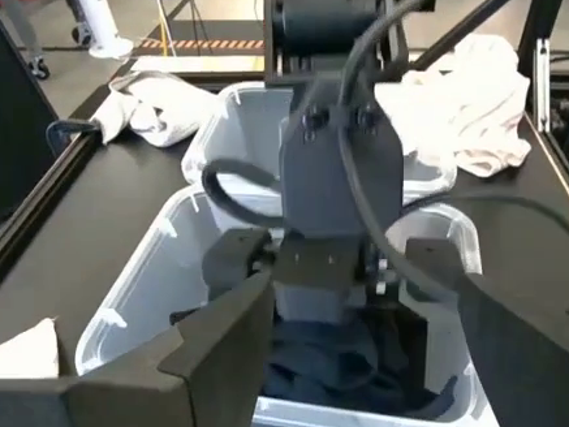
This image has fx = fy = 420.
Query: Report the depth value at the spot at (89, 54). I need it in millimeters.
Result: 3221 mm
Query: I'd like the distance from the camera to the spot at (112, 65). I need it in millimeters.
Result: 3043 mm
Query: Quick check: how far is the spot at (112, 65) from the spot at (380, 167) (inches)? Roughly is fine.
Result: 128 in
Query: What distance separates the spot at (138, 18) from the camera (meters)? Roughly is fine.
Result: 3.61 m
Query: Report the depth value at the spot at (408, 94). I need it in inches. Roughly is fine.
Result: 25 in
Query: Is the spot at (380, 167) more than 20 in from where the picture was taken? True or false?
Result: false
